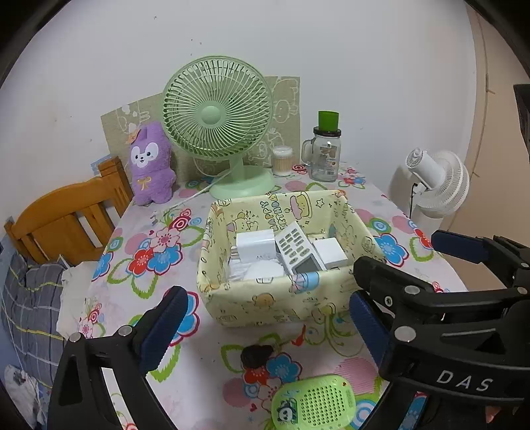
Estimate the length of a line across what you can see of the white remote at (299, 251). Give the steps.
Actual size ≈ 4.5 cm
Endpoints: (284, 261), (311, 244)
Size in pixels = sqrt((311 - 284)^2 + (261 - 244)^2) = 32 px
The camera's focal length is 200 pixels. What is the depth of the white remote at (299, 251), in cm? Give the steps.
Depth = focal length * actual size / size in pixels = 200 * 4.5 / 32 = 28.1 cm
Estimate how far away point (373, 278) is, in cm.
9.2
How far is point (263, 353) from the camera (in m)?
0.21
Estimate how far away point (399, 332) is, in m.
0.05
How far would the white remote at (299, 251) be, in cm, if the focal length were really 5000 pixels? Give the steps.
Depth = focal length * actual size / size in pixels = 5000 * 4.5 / 32 = 703.1 cm
